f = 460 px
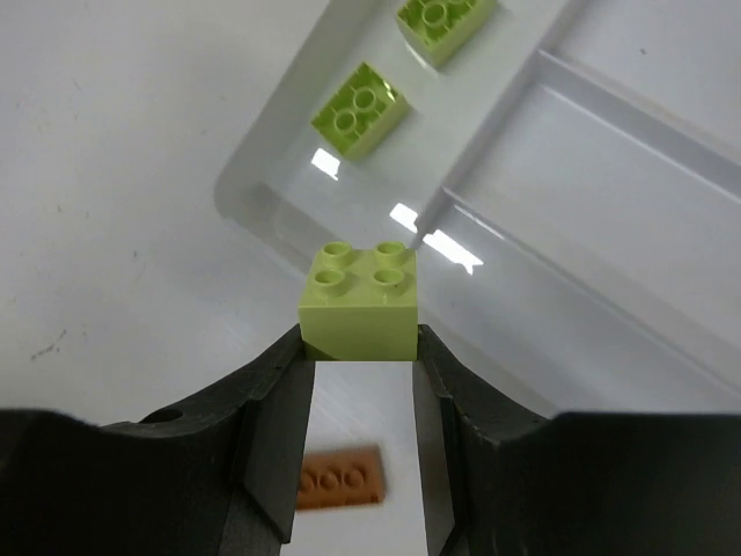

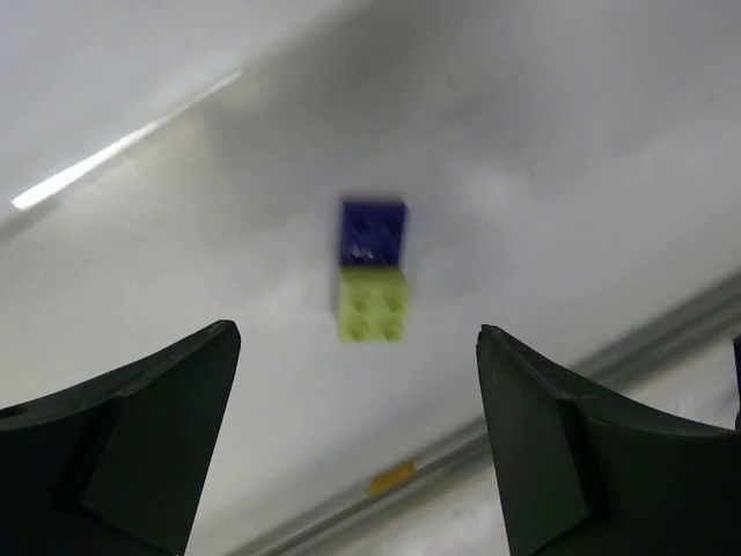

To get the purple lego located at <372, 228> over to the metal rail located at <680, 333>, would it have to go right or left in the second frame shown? Right
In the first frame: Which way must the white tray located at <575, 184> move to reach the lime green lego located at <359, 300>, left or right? Left
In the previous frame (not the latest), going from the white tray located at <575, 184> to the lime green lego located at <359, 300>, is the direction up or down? Down
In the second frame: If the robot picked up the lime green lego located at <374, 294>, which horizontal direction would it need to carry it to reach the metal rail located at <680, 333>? Right
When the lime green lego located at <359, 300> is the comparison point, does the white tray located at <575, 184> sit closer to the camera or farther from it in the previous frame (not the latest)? Farther
